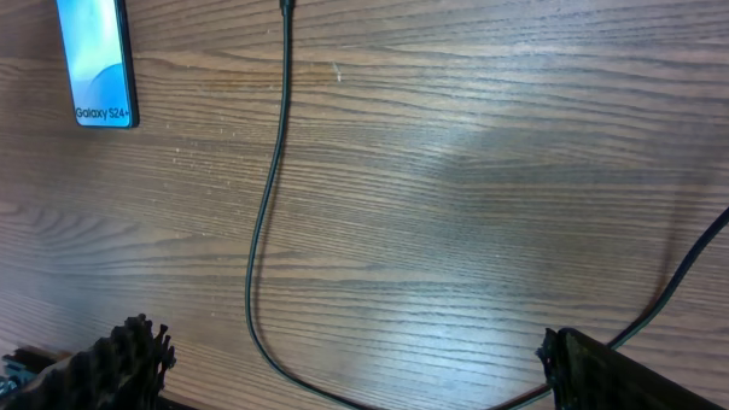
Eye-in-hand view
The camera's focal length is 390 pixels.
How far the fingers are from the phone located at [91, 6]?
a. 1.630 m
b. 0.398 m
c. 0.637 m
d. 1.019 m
b

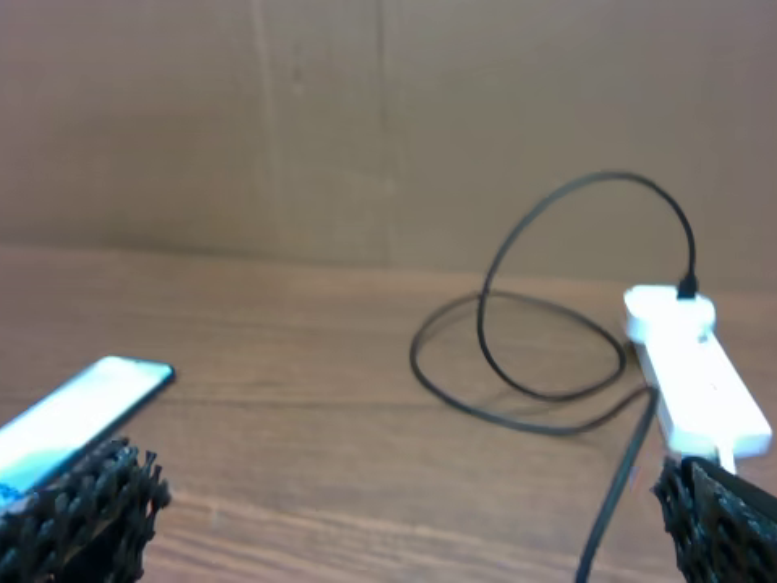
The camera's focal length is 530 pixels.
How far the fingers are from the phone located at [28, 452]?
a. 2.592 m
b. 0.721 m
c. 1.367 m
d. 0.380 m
d

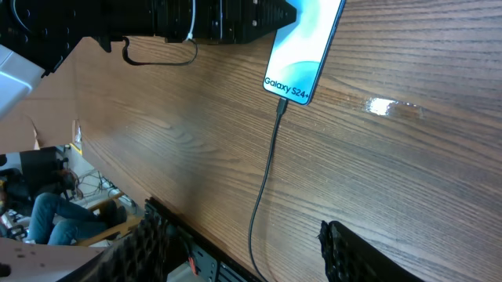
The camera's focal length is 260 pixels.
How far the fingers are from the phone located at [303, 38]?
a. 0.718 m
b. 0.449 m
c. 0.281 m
c

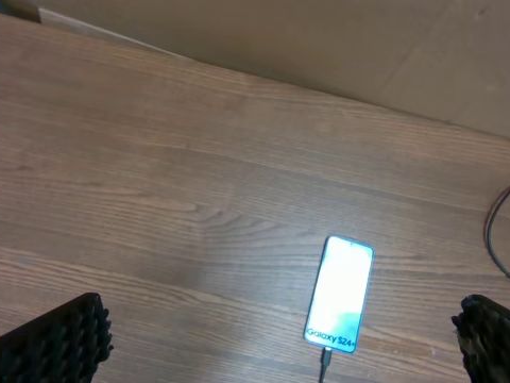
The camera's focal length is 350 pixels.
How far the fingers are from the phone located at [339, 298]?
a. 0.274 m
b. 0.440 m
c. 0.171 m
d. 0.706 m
b

